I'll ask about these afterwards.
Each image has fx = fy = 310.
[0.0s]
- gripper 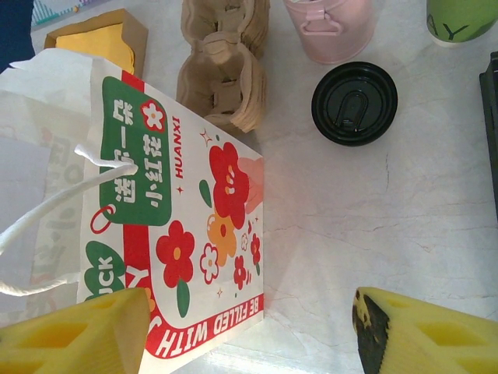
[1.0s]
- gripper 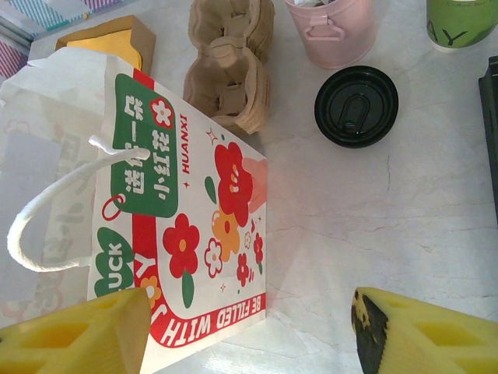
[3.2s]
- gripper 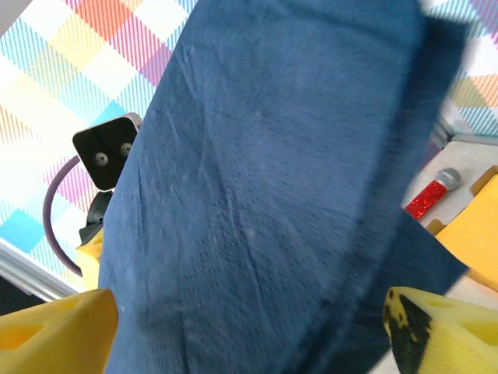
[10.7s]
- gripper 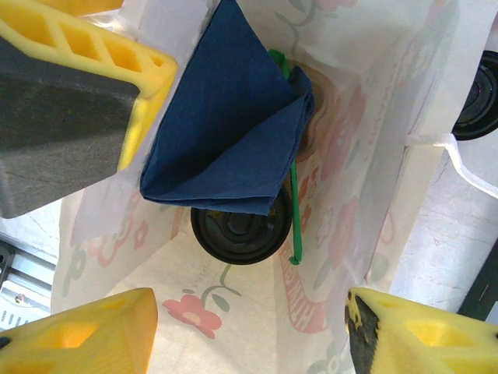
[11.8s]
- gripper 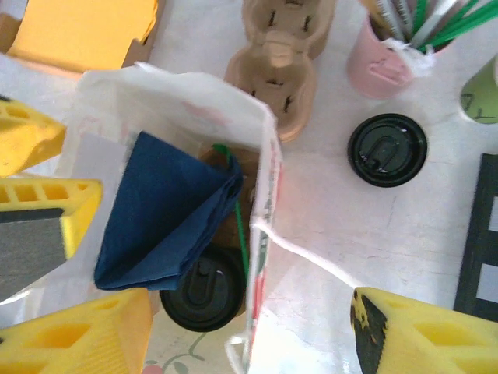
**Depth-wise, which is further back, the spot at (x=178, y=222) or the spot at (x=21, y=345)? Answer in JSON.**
{"estimate": "spot at (x=178, y=222)"}

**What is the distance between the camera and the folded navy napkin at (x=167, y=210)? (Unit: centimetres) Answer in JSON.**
{"estimate_cm": 27.9}

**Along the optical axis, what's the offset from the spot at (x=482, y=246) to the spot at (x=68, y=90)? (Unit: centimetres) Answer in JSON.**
{"estimate_cm": 12.8}

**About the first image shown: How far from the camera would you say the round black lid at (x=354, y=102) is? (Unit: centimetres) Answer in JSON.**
{"estimate_cm": 35.0}

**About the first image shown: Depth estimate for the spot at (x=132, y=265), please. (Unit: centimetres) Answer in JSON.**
{"estimate_cm": 18.1}

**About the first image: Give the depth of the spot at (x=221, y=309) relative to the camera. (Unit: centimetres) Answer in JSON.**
{"estimate_cm": 27.4}

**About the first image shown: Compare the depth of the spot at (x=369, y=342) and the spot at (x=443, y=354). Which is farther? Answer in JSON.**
{"estimate": "spot at (x=369, y=342)"}

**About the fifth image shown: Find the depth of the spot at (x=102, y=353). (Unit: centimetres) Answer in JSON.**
{"estimate_cm": 6.5}

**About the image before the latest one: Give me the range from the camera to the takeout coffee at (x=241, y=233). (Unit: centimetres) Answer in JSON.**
{"estimate_cm": 26.2}

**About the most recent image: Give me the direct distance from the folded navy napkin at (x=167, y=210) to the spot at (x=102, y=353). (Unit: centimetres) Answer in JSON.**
{"estimate_cm": 21.8}

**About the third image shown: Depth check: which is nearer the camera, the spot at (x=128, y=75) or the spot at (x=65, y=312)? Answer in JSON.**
{"estimate": "spot at (x=65, y=312)"}

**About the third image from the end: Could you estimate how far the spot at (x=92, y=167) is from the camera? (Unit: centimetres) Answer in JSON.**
{"estimate_cm": 19.5}

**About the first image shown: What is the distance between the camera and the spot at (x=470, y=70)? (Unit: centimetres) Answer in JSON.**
{"estimate_cm": 33.1}

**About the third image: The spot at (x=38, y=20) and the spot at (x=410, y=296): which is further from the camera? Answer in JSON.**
{"estimate": "spot at (x=38, y=20)"}

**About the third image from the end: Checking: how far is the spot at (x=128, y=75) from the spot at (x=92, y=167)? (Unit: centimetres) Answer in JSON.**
{"estimate_cm": 57.3}

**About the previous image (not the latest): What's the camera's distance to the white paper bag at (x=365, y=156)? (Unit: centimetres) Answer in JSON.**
{"estimate_cm": 19.1}

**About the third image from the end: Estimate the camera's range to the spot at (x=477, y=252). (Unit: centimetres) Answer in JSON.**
{"estimate_cm": 52.7}

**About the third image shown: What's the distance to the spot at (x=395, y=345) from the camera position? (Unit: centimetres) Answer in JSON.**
{"estimate_cm": 8.8}

